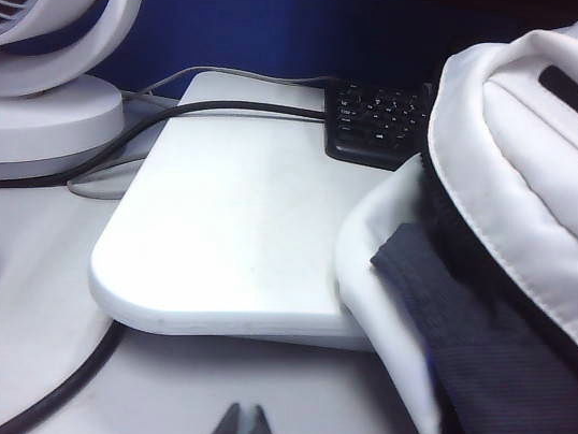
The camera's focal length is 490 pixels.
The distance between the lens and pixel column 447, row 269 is 24 cm.
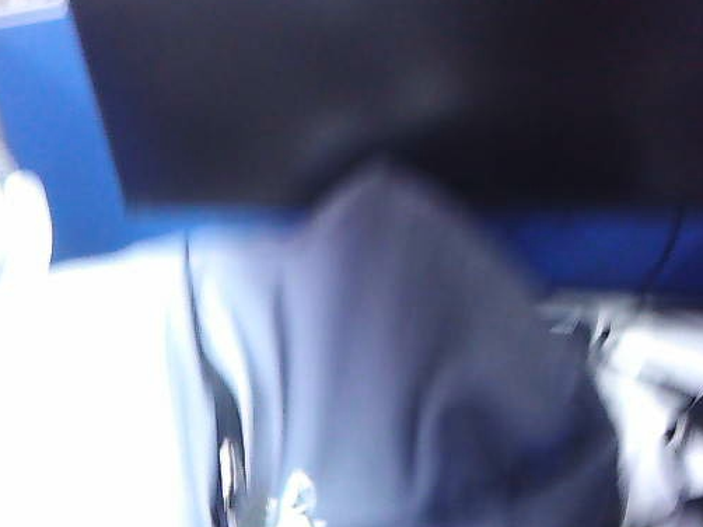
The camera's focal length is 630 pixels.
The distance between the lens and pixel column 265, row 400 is 34 cm.
